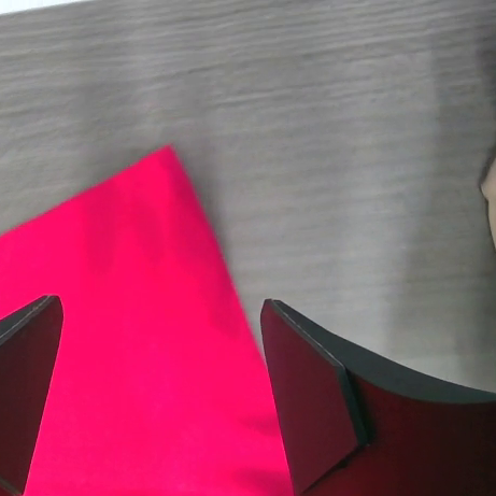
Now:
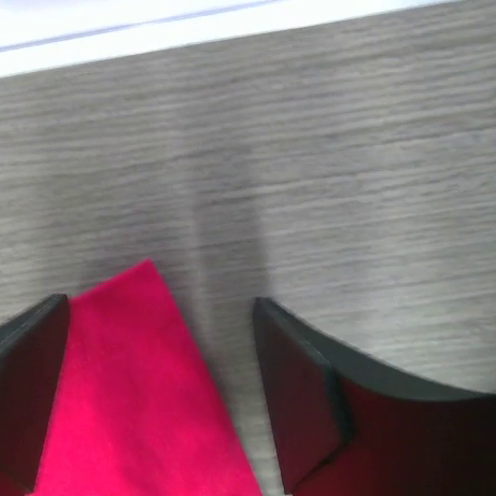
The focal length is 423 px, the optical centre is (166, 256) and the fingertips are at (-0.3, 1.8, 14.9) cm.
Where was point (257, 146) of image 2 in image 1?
[252, 62]
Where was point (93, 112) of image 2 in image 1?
[128, 35]
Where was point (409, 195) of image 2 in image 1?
[361, 101]
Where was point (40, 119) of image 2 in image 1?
[86, 40]
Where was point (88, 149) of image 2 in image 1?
[124, 63]
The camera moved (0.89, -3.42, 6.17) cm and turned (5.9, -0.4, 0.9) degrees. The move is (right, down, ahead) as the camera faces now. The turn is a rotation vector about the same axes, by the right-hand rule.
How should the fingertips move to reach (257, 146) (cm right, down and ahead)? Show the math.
In image 1: (252, 62)
Lens distortion: small
Without the rotation = (252, 62) rotated by (-5.9, 0.4, -0.9) degrees = (249, 111)
Parallax in y = 111 − 146 = -35 px
Pixels from centre = 111 − 256 = -145 px
Depth = (focal length × move down − pixels from centre × move ahead) / parallax = (423 × (-3.42) − (-145) × 6.17) / (-35) = (-1446.66 − (-894.65)) / (-35) = -552.01 / (-35) = 15.8 cm
Right of the camera = (x − centre x) × depth / focal length = (257 − 166) × 15.8 / 423 = 3.4 cm
Down from the camera = (y − centre y) × depth / focal length = (146 − 256) × 15.8 / 423 = -4.1 cm
From the fingertips = (right, down, depth) − fingertips = (3.4, -4.1, 15.8) − (-0.3, 1.8, 14.9) = (3.7, -5.9, 0.9) cm
Would closing now pinch that exact spot? no
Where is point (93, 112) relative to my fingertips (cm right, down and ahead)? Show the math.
In image 1: (128, 35)
Lens distortion: small
Without the rotation = (128, 35) rotated by (-5.9, 0.4, -0.9) degrees = (130, 88)
Parallax in x = 130 − 93 = 37 px
Pixels from centre = 130 − 166 = -36 px
Depth = (focal length × move right − pixels from centre × move ahead) / parallax = (423 × 0.89 − (-36) × 6.17) / 37 = (376.47 − (-222.12)) / 37 = 598.59 / 37 = 16.2 cm
Right of the camera = (x − centre x) × depth / focal length = (93 − 166) × 16.2 / 423 = -2.8 cm
Down from the camera = (y − centre y) × depth / focal length = (112 − 256) × 16.2 / 423 = -5.5 cm
From the fingertips = (right, down, depth) − fingertips = (-2.8, -5.5, 16.2) − (-0.3, 1.8, 14.9) = (-2.5, -7.3, 1.3) cm
Would closing now pinch that exact spot? no
